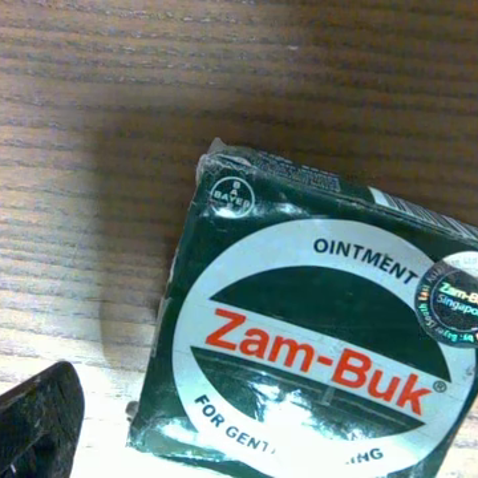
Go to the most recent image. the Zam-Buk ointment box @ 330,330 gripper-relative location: Right by 0.009 m, up by 0.018 m, back by 0.002 m.
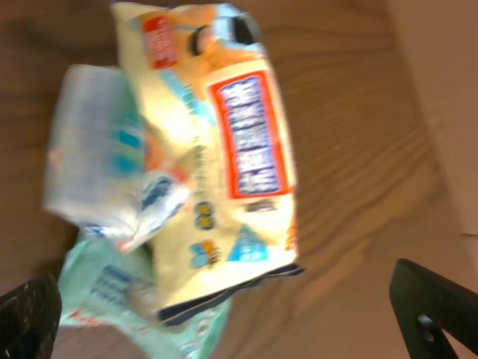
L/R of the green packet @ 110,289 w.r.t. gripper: Left.
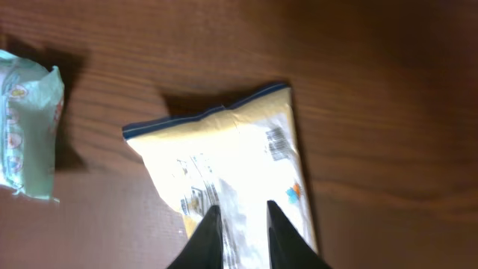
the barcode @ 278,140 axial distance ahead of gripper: 0.123 m.
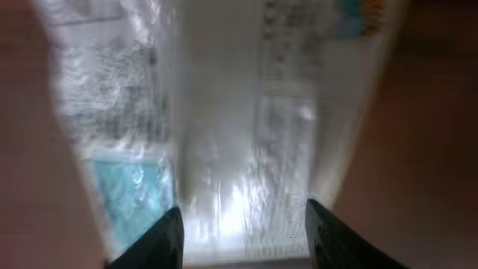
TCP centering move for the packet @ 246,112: Right by 0.005 m, up by 0.029 m.
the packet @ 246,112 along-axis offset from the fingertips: 0.045 m.
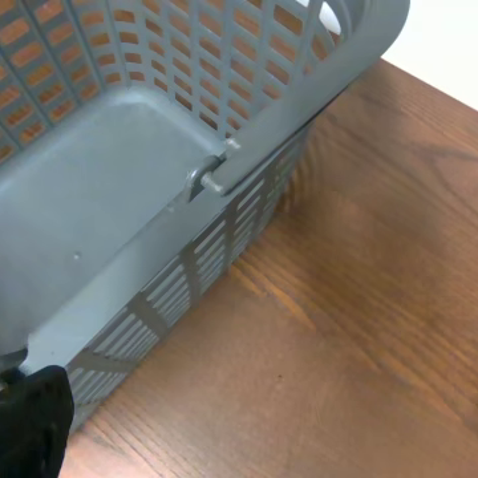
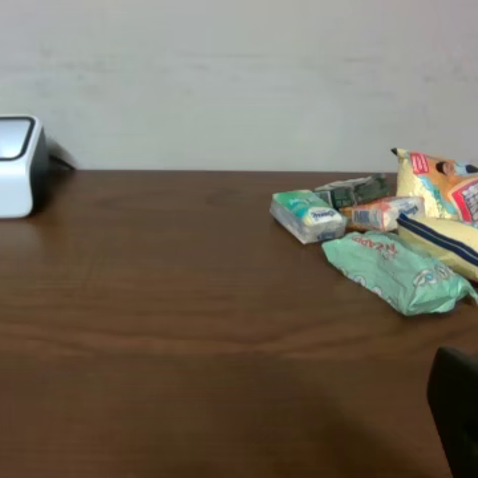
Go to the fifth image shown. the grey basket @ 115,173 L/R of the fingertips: Left.
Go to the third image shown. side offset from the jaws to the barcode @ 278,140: Right by 0.036 m.
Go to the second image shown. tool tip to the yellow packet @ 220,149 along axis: 0.136 m.
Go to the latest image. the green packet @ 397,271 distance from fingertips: 0.306 m.
